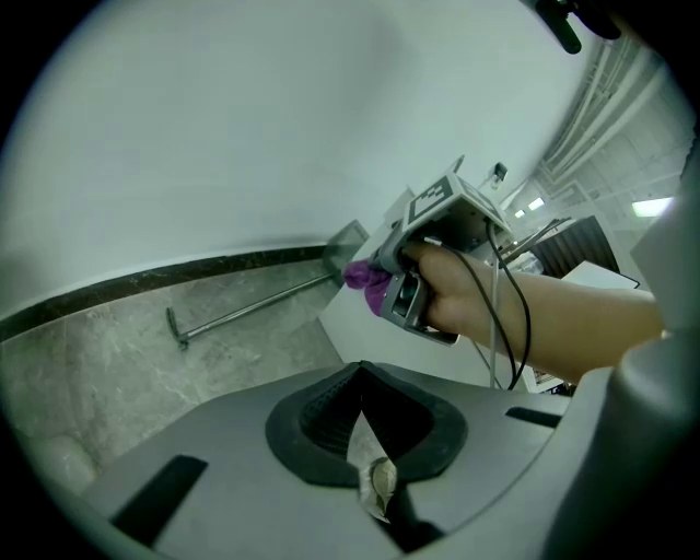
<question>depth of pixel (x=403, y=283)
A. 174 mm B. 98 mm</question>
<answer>A. 174 mm</answer>
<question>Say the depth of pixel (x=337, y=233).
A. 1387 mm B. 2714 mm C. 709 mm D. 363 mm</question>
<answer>C. 709 mm</answer>
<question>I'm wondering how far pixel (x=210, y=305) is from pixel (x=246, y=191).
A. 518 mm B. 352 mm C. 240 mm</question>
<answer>B. 352 mm</answer>
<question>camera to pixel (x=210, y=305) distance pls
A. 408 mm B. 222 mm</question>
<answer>A. 408 mm</answer>
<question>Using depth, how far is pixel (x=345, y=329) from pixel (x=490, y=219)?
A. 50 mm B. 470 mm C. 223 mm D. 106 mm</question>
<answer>B. 470 mm</answer>
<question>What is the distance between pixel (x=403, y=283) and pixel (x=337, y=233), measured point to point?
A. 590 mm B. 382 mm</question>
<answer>A. 590 mm</answer>
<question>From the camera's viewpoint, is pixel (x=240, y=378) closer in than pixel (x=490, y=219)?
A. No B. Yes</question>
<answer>A. No</answer>
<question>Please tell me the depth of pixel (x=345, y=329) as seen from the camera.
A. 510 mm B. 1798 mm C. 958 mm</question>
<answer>A. 510 mm</answer>
